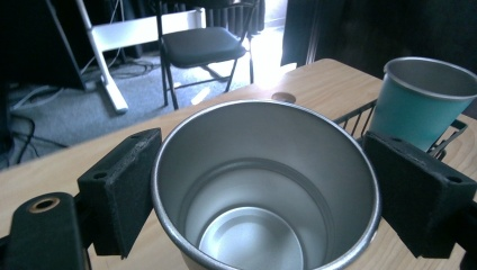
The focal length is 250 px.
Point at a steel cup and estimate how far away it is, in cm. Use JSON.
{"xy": [264, 186], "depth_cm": 12.8}
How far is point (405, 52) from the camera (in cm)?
123.1
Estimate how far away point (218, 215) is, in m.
0.13
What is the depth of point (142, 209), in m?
0.08
